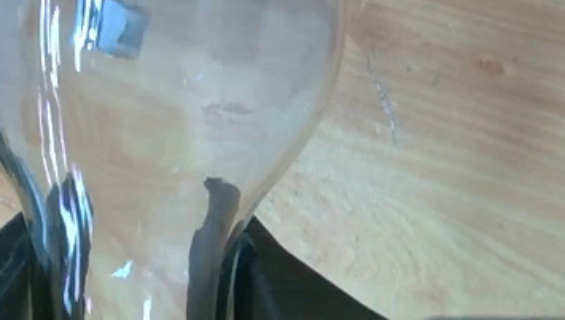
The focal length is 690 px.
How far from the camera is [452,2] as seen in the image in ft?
0.92

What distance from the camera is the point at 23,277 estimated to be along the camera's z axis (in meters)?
0.09

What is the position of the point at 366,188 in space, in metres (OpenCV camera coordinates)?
(0.033, 0.011, 0.292)

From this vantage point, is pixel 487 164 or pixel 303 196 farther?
pixel 303 196

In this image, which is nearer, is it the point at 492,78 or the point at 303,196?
the point at 492,78

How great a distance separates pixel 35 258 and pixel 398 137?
201mm

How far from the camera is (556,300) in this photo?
267 millimetres

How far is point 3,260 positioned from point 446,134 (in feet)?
0.70

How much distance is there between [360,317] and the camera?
84mm

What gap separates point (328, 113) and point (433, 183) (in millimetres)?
51

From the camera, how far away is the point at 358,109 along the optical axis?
0.29 meters

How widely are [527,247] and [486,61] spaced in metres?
0.07

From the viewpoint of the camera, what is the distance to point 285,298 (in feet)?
0.29

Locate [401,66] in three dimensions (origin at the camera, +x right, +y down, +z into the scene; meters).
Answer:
(0.047, -0.038, 0.286)

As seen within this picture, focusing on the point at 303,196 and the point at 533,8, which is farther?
the point at 303,196

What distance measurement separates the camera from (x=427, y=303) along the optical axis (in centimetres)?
28.4

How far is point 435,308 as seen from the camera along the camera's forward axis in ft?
0.93
